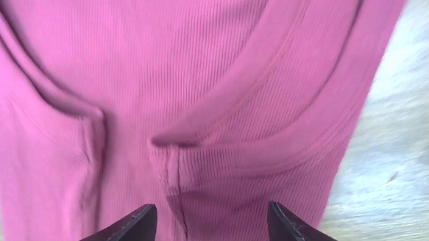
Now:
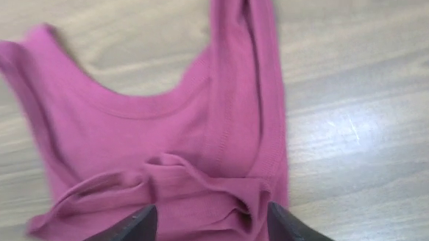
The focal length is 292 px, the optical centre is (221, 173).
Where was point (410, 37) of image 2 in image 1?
out of view
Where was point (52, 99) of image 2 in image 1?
out of view
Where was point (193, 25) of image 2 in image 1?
out of view
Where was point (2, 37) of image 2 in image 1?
out of view
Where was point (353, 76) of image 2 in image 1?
out of view
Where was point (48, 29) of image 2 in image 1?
out of view
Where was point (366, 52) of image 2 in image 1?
out of view
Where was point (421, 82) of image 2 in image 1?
out of view
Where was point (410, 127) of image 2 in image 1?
out of view
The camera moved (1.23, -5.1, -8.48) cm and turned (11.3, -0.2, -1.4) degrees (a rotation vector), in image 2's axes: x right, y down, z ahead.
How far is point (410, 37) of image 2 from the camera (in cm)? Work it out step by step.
Match in image 1: out of view, so can't triangulate
Depth ≈ 21.5 cm
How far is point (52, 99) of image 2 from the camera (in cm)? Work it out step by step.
Match in image 1: out of view, so can't triangulate
Depth ≈ 27.4 cm
